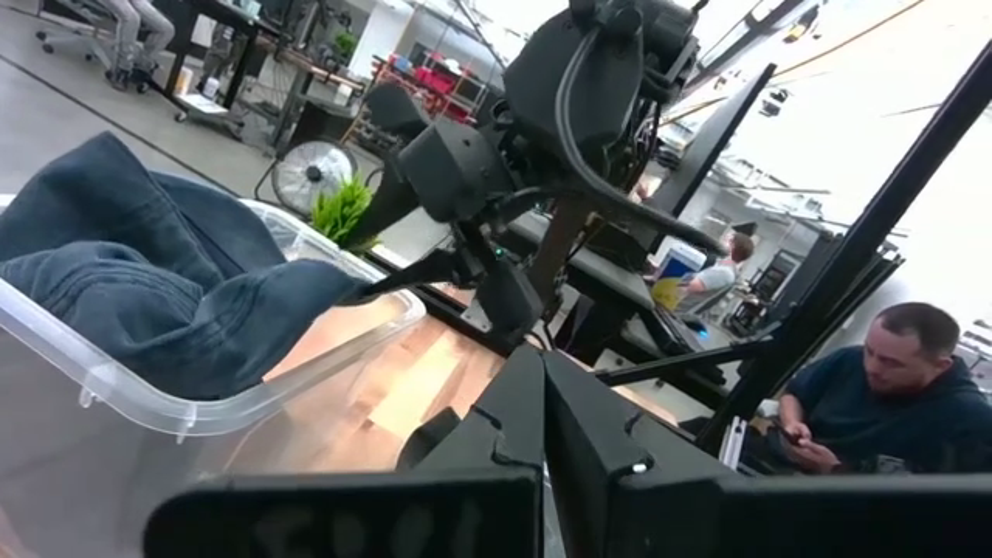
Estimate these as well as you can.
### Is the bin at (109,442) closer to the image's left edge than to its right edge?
Yes

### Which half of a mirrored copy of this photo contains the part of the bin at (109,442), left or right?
Right

